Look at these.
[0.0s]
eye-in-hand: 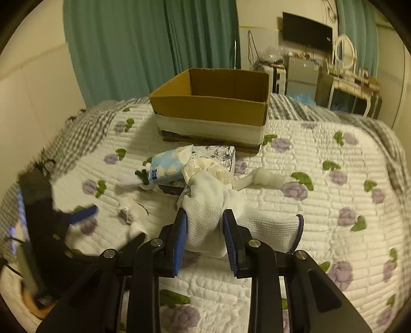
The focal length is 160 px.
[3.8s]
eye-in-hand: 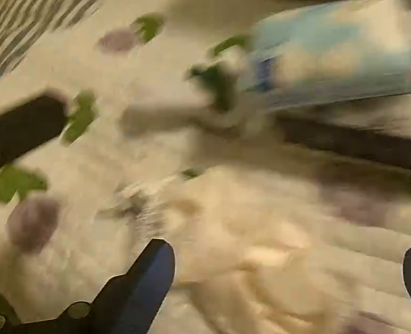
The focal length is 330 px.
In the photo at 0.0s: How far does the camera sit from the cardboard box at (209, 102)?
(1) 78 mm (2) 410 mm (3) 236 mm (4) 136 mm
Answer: (3) 236 mm
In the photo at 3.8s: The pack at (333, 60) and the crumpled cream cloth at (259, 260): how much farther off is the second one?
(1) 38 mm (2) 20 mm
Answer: (1) 38 mm
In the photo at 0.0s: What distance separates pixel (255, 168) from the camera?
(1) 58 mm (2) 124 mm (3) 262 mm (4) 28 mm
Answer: (3) 262 mm
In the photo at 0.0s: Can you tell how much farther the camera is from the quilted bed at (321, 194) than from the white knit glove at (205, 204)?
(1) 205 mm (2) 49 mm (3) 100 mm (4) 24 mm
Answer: (3) 100 mm
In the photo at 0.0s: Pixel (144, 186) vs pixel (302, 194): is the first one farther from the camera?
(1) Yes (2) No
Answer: (1) Yes
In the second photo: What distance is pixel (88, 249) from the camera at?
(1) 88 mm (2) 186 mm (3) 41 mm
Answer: (2) 186 mm
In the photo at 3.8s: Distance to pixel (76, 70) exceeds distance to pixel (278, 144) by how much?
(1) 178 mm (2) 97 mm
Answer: (2) 97 mm
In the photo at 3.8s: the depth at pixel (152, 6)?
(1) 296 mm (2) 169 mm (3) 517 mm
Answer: (1) 296 mm
